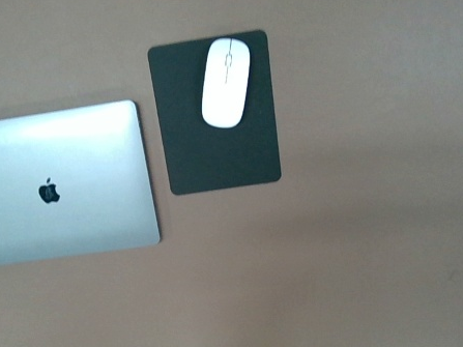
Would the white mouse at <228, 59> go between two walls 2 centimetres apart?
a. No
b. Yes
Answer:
a.
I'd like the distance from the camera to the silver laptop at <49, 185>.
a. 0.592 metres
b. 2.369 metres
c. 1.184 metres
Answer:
a.
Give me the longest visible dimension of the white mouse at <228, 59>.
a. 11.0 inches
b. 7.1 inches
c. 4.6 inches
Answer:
c.
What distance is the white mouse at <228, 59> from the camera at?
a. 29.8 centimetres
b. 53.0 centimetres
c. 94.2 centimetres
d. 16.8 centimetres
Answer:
b.
